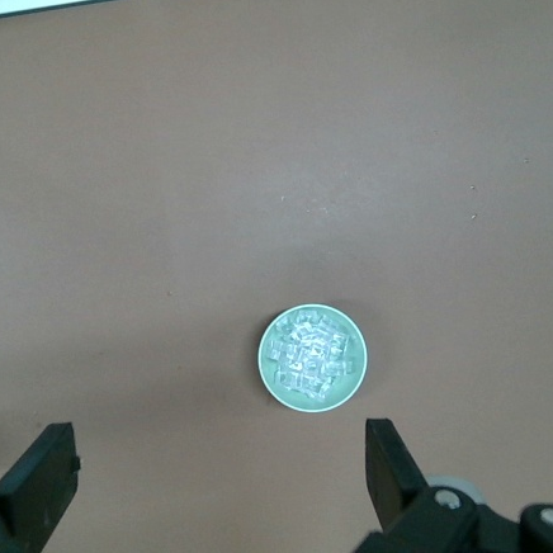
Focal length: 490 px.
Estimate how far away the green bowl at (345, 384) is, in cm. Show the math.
Physical size ≈ 13.6 cm
Edge pixels: (258, 358), (367, 358)
Apparent size = 367 − 258 = 109 px
Distance from the camera = focal length × physical size ÷ apparent size = 490 × 13.6 ÷ 109 = 61.1 cm
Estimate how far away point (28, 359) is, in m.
0.661
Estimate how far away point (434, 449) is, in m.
0.659
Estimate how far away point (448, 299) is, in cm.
65.7
